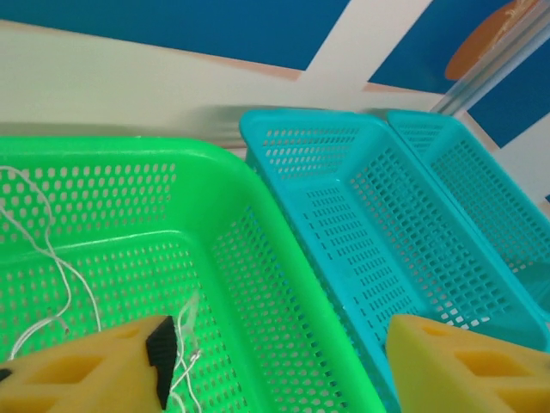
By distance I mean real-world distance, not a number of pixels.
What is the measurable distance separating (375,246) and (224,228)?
24.8 centimetres

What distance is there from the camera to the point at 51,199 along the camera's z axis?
0.243m

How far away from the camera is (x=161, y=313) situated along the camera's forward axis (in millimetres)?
282

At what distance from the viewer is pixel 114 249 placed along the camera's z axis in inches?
11.57

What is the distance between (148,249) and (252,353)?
0.430ft

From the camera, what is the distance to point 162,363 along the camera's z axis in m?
0.086

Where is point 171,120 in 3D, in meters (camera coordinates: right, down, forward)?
(-0.115, -0.095, 0.372)

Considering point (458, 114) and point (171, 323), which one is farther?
point (458, 114)

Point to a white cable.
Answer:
[54, 256]

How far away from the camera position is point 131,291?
0.280 m

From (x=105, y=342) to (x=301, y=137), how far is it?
34.9 cm

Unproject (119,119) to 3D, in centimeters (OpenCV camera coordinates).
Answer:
(-15.7, -8.7, 33.8)

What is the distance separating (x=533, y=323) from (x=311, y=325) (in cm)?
28.9

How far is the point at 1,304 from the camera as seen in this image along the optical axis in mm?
233

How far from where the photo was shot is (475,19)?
1.564 ft

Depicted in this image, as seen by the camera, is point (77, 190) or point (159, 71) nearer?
point (77, 190)

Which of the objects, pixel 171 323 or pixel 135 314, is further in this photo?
pixel 135 314

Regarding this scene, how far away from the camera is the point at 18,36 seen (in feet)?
0.782
